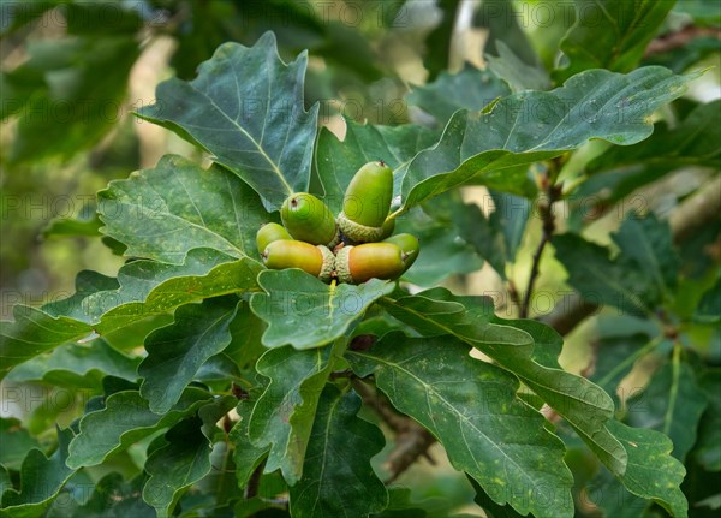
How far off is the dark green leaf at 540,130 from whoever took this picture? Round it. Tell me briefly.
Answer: About 42 cm from the camera.
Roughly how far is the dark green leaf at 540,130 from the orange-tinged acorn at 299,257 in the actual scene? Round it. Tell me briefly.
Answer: Straight line: 9 cm.
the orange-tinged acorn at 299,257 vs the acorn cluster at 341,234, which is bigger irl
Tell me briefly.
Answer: bigger is the acorn cluster
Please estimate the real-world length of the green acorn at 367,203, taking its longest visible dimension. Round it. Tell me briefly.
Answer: 3 cm or so.
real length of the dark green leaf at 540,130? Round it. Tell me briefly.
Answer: around 10 cm
